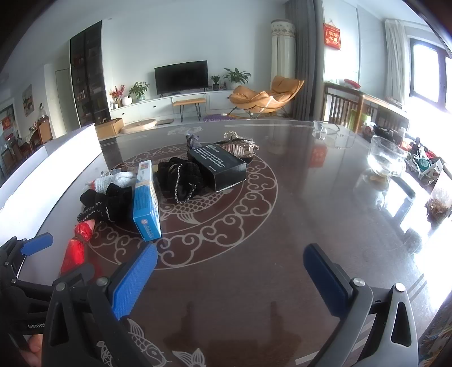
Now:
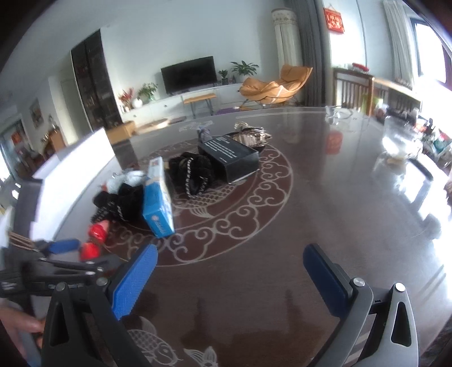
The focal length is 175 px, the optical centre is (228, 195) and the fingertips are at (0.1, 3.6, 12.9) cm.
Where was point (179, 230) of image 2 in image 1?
[166, 234]
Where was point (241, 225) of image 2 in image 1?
[227, 233]
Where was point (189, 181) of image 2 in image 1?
[178, 186]
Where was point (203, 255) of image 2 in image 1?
[190, 261]
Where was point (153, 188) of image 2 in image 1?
[143, 192]
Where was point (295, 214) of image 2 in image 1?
[278, 226]
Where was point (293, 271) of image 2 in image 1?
[276, 279]
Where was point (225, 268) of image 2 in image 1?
[211, 274]
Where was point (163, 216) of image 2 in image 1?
[152, 220]
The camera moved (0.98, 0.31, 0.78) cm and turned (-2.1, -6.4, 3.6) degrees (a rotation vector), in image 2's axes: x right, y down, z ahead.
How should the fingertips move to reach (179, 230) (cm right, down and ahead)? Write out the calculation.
Match in image 1: (166, 234)
Lens distortion: too large to triangulate
Estimated depth ≈ 22.2 cm
Right of the camera ≈ -6.5 cm
Down from the camera ≈ 4.6 cm
From the fingertips = (right, down, depth) - fingertips = (-6.5, 4.6, 22.2) - (0.1, 3.6, 12.9) = (-6.6, 1.0, 9.3) cm
Would the fingertips close on that exact spot? no
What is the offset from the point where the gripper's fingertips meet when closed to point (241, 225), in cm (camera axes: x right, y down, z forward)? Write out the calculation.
Match in image 1: (227, 233)
Lens distortion: small
Corrected for the turn = (227, 233) rotated by (2.1, 6.4, -3.6) degrees = (249, 226)
Shift in x = 249 - 241 = 8 px, too small to triangulate
Estimated depth ≈ 21.5 cm
Right of the camera = (x - centre x) * depth / focal length = (241 - 228) * 21.5 / 175 = 1.6 cm
Down from the camera = (y - centre y) * depth / focal length = (225 - 195) * 21.5 / 175 = 3.7 cm
From the fingertips = (right, down, depth) - fingertips = (1.6, 3.7, 21.5) - (0.1, 3.6, 12.9) = (1.5, 0.1, 8.6) cm
Would the fingertips close on that exact spot? no
